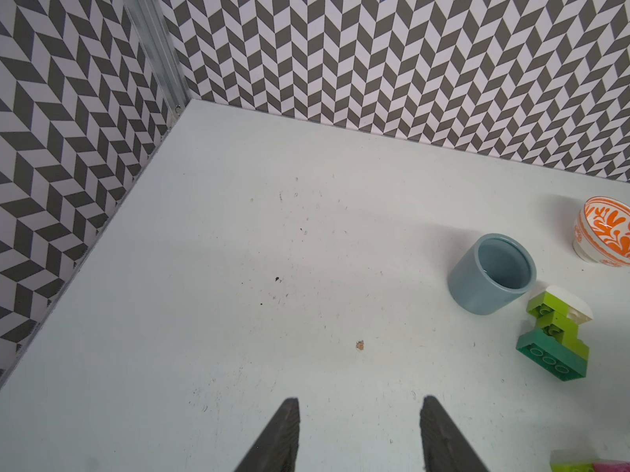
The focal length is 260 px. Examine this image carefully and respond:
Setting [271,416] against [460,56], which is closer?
[271,416]

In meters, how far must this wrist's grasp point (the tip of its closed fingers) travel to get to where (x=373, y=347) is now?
0.22

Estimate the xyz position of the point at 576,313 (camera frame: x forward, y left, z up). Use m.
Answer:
(0.290, -0.331, -0.090)

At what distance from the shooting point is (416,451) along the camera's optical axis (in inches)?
9.45

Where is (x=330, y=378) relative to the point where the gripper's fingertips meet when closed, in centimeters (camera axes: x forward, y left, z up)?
(18.6, -0.6, -8.9)

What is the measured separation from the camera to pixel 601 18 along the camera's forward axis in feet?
1.14

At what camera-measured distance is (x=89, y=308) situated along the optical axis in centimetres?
31.7

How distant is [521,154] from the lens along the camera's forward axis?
508 mm

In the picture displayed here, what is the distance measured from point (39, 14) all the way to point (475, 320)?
1.907ft

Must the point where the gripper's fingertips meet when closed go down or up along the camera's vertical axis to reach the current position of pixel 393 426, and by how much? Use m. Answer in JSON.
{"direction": "down", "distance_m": 0.127}

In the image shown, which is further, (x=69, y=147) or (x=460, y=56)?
(x=460, y=56)

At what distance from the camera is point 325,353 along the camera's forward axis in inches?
11.48

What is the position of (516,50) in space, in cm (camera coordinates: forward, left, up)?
(39.5, -31.5, 27.3)

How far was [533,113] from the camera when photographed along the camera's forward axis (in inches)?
17.77

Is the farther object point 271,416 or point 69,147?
point 69,147

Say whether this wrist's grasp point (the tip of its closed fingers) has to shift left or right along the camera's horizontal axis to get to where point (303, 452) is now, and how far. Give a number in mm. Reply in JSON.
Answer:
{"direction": "left", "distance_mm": 23}

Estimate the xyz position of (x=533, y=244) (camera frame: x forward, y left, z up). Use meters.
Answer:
(0.387, -0.354, -0.012)

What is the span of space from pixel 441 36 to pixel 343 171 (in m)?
0.24

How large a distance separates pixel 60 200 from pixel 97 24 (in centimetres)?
21.6

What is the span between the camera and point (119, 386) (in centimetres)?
27.4

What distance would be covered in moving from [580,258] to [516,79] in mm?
297

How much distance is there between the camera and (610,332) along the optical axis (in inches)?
12.07

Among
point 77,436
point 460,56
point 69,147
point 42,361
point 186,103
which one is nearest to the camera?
point 77,436

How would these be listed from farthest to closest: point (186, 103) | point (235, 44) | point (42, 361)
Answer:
point (186, 103) → point (235, 44) → point (42, 361)

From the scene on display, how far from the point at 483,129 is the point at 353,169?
0.890 ft

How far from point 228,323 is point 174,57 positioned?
17.37 inches

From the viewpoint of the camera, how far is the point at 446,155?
0.51 m
